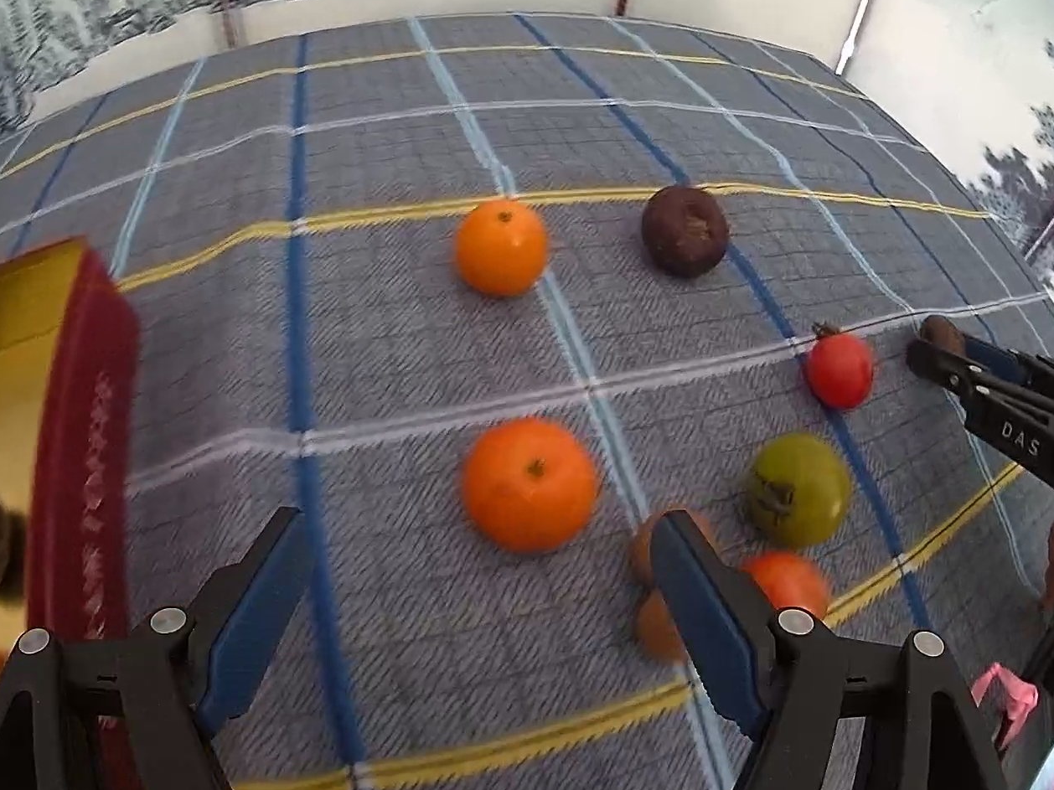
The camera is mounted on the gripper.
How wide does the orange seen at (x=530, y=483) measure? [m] 0.039 m
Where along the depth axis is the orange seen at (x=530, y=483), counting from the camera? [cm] 13.4 cm
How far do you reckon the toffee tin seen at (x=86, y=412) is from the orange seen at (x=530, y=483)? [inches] 5.8 in
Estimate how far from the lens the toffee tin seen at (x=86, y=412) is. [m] 0.136 m
